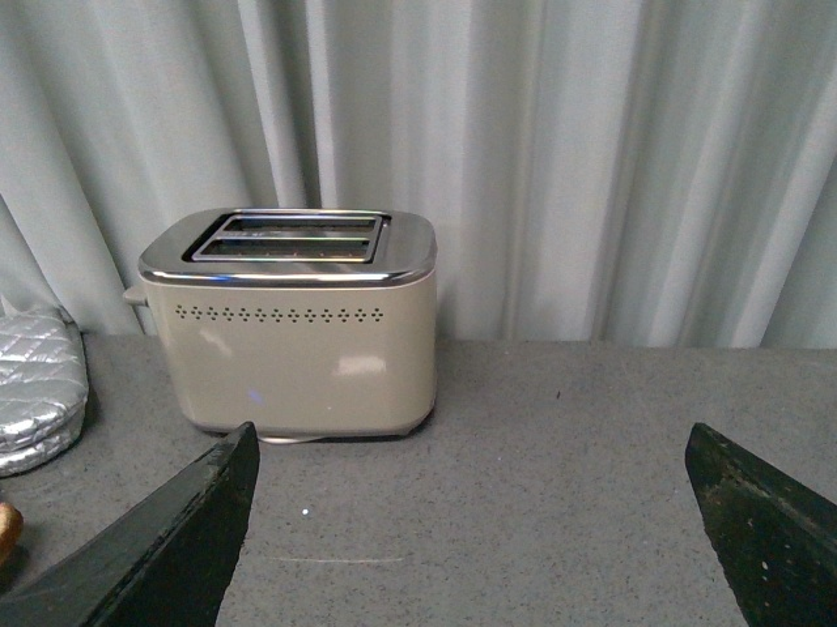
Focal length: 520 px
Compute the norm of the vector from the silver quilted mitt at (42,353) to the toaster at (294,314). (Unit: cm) 35.7 centimetres
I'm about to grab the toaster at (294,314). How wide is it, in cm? 23.5 centimetres
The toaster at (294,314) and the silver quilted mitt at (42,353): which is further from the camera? The silver quilted mitt
